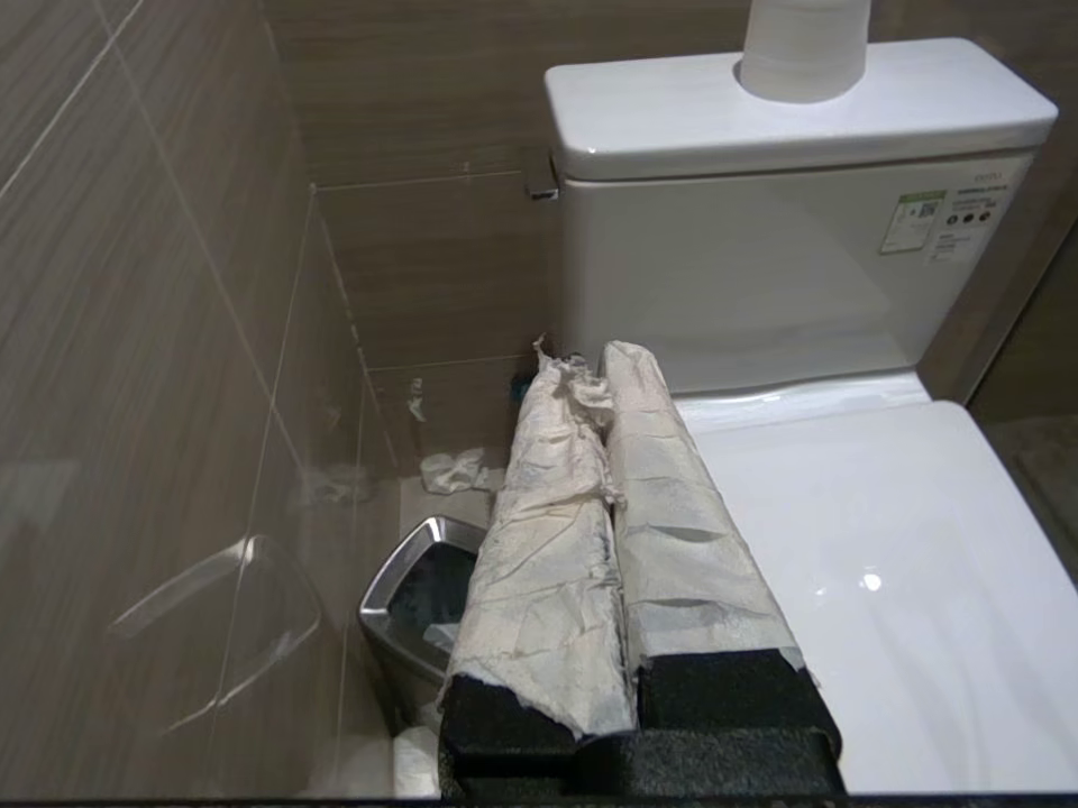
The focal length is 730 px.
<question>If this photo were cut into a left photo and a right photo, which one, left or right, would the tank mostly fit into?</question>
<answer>right</answer>
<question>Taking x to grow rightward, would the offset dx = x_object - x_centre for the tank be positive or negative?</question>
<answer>positive</answer>
